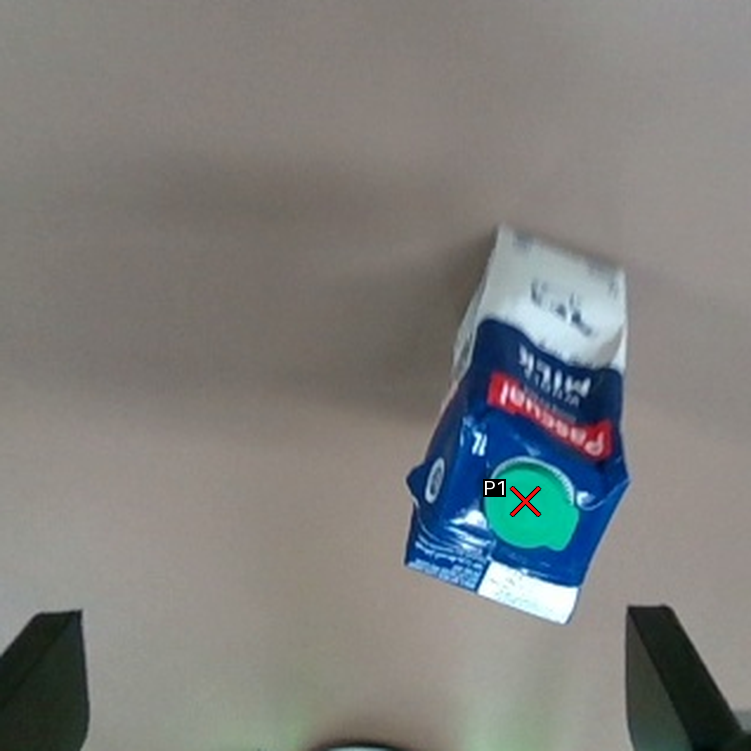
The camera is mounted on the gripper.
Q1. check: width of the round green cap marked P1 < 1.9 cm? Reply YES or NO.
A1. NO

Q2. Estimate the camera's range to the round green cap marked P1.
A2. around 34.2 cm

